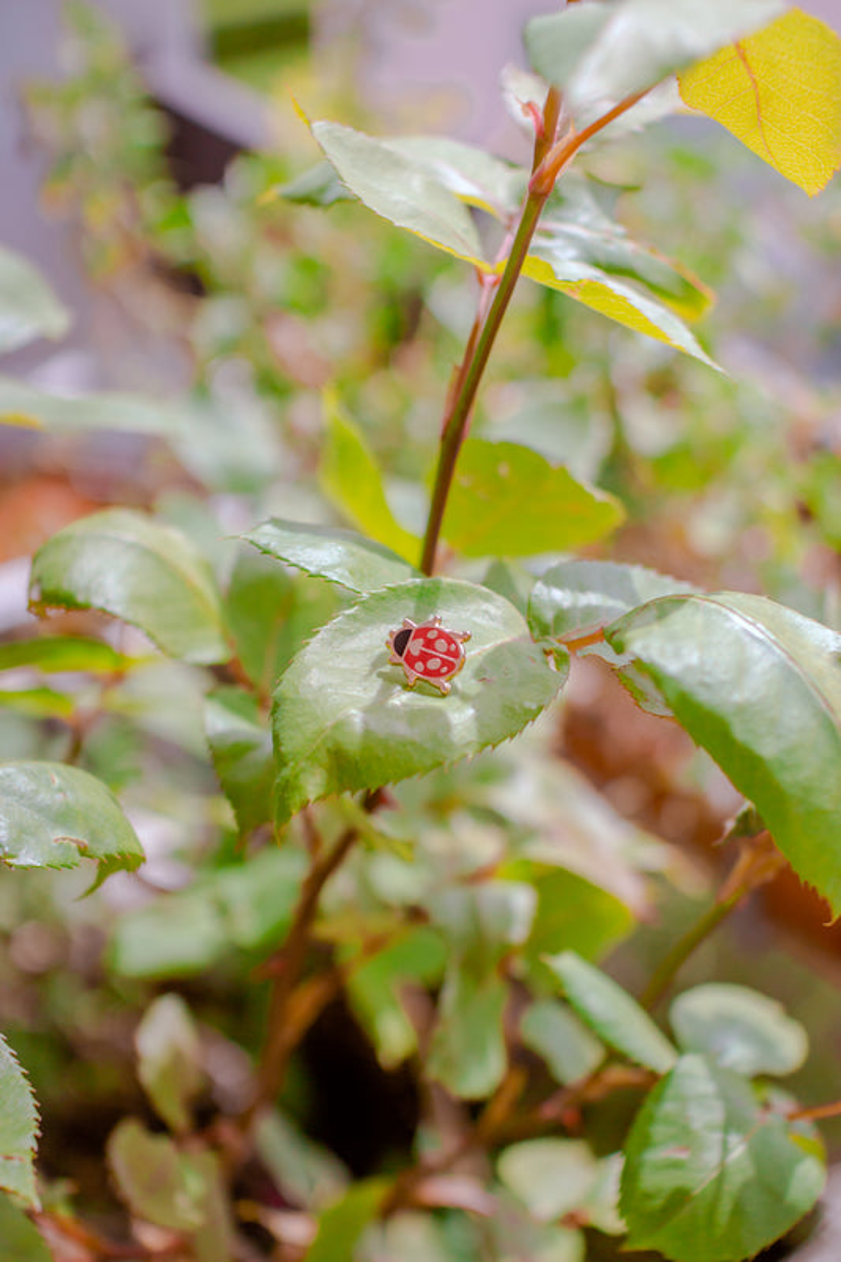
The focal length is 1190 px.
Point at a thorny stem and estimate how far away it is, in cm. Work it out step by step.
Location: (500, 302)
Endpoints: (420, 567), (557, 93)
Apparent span = √((557 - 420)² + (567 - 93)²) = 493 px
True span ≈ 8.2 cm
Distance = focal length × true span / apparent span = 1190 × 8.2 / 493 = 19.8 cm
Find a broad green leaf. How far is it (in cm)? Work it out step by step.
Location: (393, 718)
Endpoints: (276, 750), (529, 639)
Apparent span = √((529 - 276)² + (750 - 639)²) = 276 px
True span ≈ 4.0 cm
Distance = focal length × true span / apparent span = 1190 × 4.0 / 276 = 17.2 cm
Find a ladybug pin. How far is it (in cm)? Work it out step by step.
Location: (428, 652)
Endpoints: (388, 636), (463, 664)
Apparent span = √((463 - 388)² + (664 - 636)²) = 80 px
True span ≈ 1.2 cm
Distance = focal length × true span / apparent span = 1190 × 1.2 / 80 = 17.9 cm
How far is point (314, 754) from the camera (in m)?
0.168
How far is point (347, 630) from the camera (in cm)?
18.0
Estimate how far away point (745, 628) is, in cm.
17.1
